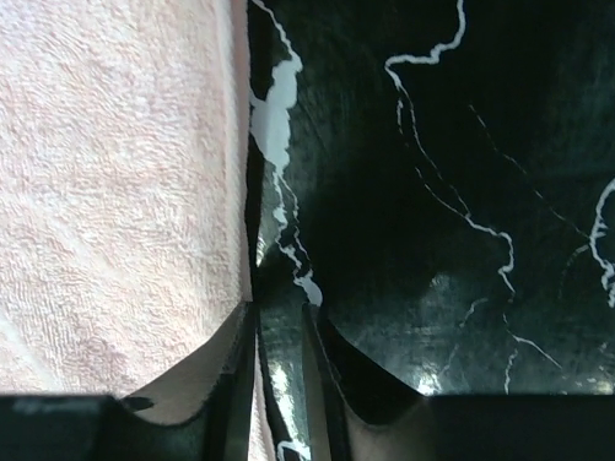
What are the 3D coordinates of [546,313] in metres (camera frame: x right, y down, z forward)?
(0.066, 0.023, 0.134)

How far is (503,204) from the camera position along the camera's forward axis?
0.123 meters

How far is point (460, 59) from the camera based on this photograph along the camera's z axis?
11.0 cm

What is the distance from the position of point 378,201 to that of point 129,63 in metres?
0.075

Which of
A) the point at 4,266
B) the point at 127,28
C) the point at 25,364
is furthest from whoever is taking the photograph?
the point at 25,364

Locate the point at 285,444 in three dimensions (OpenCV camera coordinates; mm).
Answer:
(-9, 83, 182)

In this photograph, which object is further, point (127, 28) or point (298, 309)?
point (298, 309)

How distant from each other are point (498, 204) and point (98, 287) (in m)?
0.128

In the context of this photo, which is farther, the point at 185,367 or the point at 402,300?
the point at 402,300

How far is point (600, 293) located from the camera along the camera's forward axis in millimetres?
129

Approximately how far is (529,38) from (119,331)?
153 millimetres

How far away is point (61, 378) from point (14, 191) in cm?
8.2

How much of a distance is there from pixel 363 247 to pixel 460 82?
49 mm

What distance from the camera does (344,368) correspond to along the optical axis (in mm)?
92

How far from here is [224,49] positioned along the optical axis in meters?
0.119

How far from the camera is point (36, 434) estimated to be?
0.102 ft

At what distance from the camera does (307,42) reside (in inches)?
4.50

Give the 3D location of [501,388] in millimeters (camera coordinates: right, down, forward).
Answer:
(60, 49, 149)

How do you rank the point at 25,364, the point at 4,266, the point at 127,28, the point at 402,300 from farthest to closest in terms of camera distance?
the point at 25,364 > the point at 4,266 > the point at 402,300 > the point at 127,28

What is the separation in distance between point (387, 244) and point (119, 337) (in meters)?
0.104

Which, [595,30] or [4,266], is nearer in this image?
[595,30]

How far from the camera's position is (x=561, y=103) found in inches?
4.33

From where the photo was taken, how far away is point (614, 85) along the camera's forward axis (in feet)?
0.349
